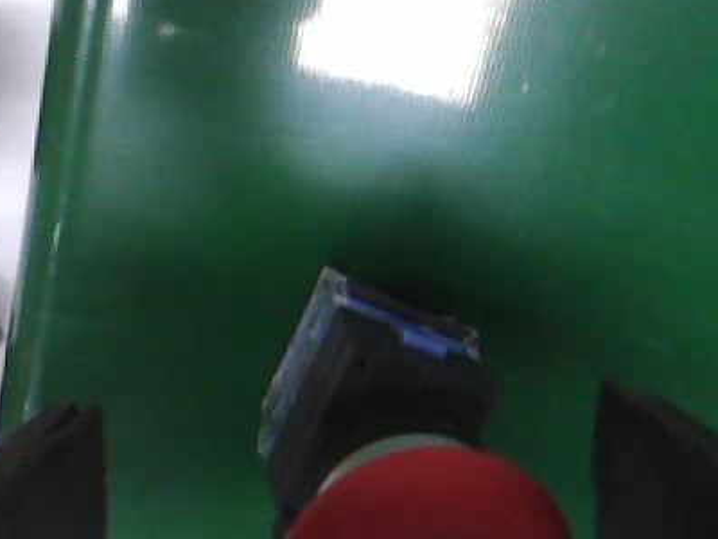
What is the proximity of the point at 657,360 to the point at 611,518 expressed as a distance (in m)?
0.078

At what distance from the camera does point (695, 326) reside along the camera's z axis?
18.8cm

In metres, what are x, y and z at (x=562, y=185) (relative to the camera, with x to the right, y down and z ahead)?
(0.041, -0.017, 0.176)

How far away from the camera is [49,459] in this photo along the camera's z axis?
9.8 centimetres

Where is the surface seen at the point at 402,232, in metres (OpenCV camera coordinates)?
(0.009, -0.007, 0.175)

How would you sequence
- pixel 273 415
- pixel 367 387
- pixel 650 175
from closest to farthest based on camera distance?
1. pixel 367 387
2. pixel 273 415
3. pixel 650 175

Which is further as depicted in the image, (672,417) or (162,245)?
(162,245)

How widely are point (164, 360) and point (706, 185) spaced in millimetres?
115

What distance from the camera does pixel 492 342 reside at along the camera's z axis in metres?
0.184

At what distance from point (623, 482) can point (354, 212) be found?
0.077 m

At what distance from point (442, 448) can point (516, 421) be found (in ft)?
0.269

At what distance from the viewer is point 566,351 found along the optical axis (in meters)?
0.187

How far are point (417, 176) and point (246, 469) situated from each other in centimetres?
7.1

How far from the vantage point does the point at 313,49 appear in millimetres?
162

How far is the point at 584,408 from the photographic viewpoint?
0.628ft

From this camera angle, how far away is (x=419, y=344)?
14.0cm

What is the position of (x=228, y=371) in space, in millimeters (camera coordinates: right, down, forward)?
(-26, 21, 179)

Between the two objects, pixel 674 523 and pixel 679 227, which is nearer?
pixel 674 523

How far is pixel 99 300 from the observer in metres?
0.172

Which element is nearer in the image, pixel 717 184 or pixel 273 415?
pixel 273 415

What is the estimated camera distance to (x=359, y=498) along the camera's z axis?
0.351 ft

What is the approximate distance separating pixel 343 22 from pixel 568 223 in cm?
6.0

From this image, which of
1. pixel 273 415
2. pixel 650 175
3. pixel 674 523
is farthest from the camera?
pixel 650 175
